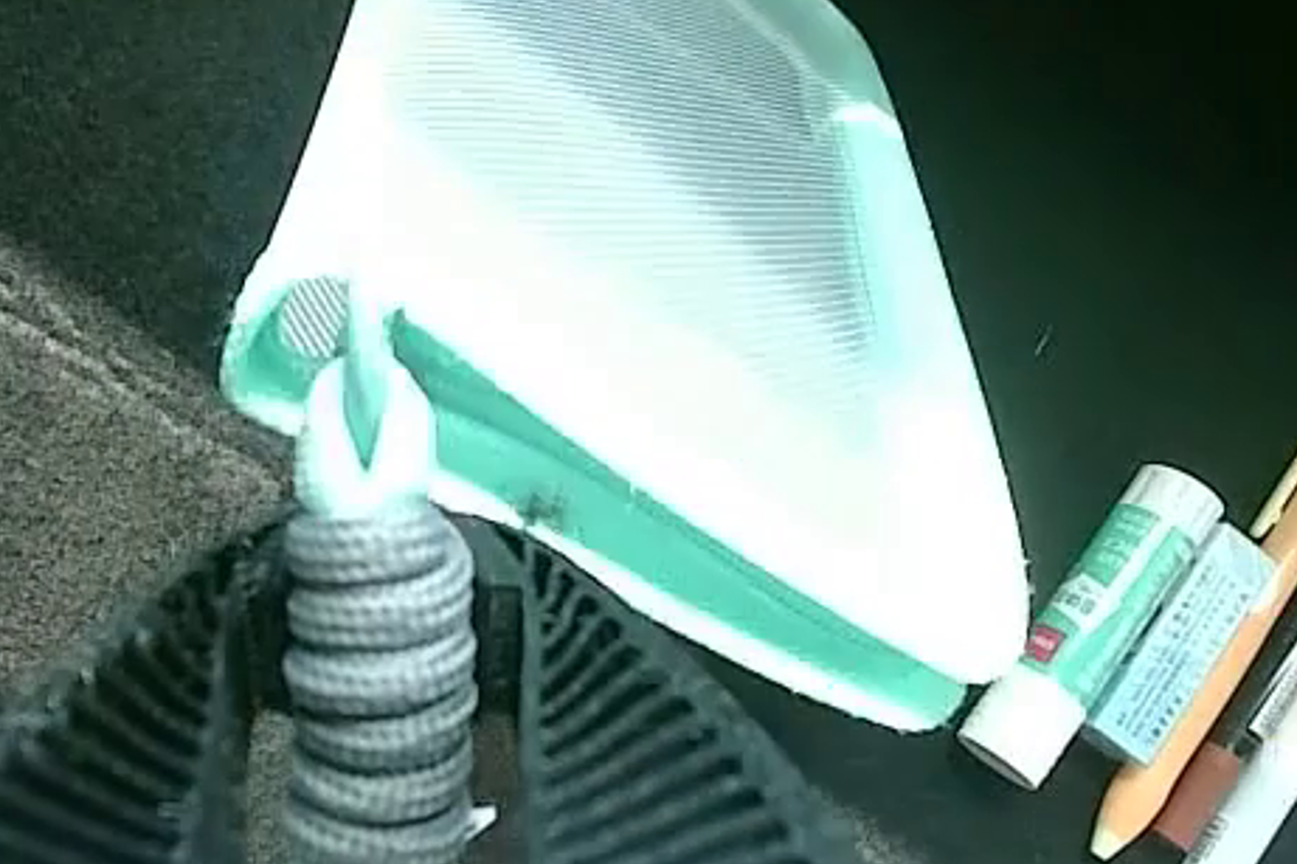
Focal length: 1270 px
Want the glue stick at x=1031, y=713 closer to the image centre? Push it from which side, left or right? Right.
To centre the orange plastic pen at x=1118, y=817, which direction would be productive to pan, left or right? Right.
